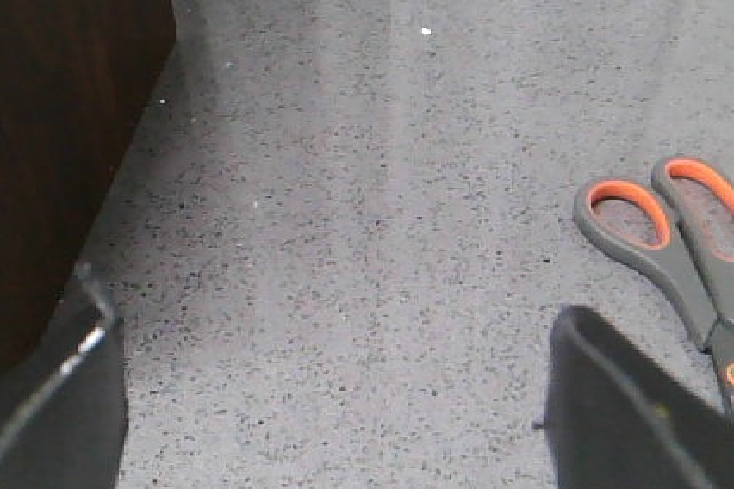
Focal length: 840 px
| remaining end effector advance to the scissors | 20 centimetres. |
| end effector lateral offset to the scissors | Right 15 centimetres. |
